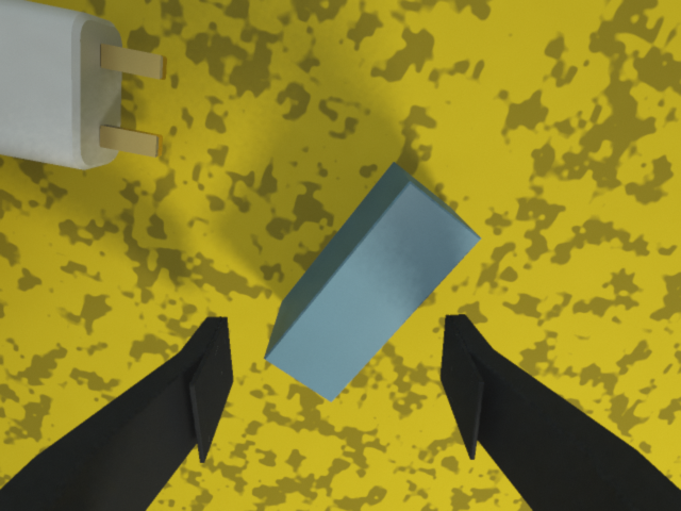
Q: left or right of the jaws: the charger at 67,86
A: Left
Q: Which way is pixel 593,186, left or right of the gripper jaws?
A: Right
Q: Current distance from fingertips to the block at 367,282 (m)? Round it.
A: 0.03 m
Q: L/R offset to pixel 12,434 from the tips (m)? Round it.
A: 0.13 m to the left
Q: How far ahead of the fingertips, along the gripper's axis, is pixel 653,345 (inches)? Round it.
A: 1 in
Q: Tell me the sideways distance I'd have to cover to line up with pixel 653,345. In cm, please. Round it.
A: 12 cm to the right
